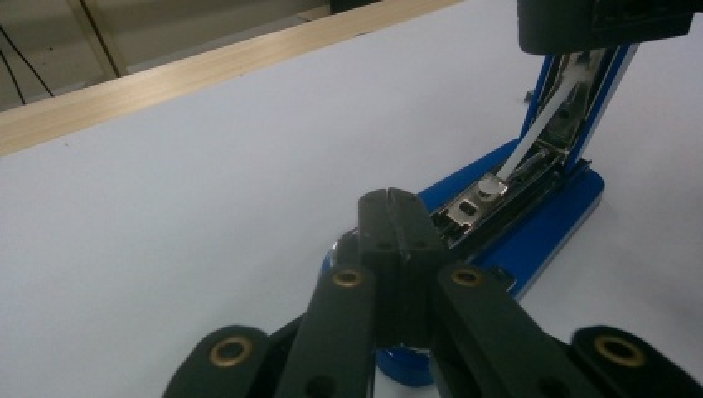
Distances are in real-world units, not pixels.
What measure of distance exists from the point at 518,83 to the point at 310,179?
6.57 inches

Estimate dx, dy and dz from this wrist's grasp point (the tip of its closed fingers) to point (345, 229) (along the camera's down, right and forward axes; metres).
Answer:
(0.006, -0.012, 0.043)

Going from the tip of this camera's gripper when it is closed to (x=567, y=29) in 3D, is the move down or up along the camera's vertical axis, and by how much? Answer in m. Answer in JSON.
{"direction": "up", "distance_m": 0.053}

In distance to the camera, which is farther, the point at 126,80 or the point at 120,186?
the point at 126,80

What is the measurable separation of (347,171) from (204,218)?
7.0 centimetres

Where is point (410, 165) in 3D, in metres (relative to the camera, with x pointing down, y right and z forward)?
(-0.018, 0.030, 0.186)

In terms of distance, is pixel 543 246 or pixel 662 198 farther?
pixel 662 198

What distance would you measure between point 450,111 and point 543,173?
92 millimetres

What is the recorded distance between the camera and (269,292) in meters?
0.134

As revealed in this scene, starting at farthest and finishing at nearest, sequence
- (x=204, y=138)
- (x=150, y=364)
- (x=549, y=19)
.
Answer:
(x=204, y=138) > (x=150, y=364) > (x=549, y=19)

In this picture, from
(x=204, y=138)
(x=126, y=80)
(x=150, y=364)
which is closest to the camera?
(x=150, y=364)

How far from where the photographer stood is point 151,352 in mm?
118

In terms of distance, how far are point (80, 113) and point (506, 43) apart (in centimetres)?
32.6

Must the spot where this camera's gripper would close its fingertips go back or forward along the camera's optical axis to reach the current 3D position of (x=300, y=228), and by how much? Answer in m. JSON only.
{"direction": "forward", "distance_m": 0.043}

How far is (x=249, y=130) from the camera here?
0.671ft

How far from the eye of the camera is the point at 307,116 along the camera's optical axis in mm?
215

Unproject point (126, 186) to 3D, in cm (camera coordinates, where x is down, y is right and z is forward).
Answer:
(-0.6, -10.8, 17.2)

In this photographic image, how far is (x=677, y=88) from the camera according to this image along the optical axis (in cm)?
24.3

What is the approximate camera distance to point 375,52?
0.276 metres

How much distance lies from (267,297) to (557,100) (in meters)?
0.123

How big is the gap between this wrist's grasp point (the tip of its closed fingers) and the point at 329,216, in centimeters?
5.1

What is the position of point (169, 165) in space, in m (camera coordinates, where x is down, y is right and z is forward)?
(-0.018, -0.093, 0.183)

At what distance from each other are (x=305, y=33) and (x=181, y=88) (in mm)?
139

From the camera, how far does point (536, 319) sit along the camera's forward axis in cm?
12.8

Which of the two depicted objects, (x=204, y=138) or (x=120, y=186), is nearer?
(x=120, y=186)

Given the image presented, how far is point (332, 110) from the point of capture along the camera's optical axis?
22.0 centimetres

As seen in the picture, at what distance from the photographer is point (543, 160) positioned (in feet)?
0.471
